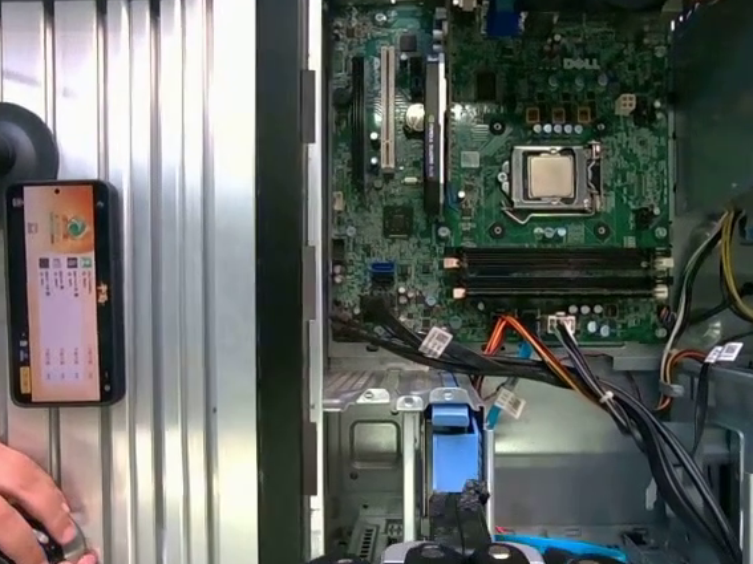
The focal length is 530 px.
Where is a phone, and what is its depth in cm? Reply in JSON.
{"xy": [61, 291], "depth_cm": 38.2}
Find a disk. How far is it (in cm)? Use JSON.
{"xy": [452, 471], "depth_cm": 23.8}
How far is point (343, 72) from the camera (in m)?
0.377
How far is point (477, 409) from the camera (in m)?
0.241
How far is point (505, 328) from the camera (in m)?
0.346
